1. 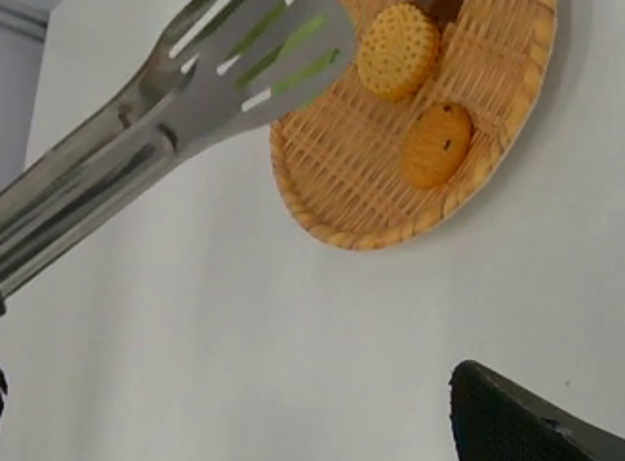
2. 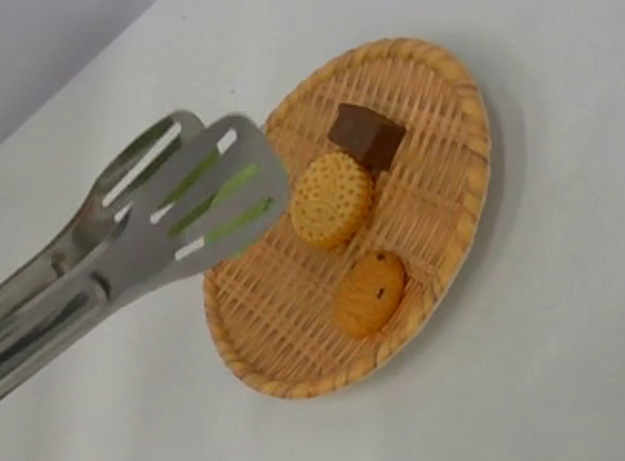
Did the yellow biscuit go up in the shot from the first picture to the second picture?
no
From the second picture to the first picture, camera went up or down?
down
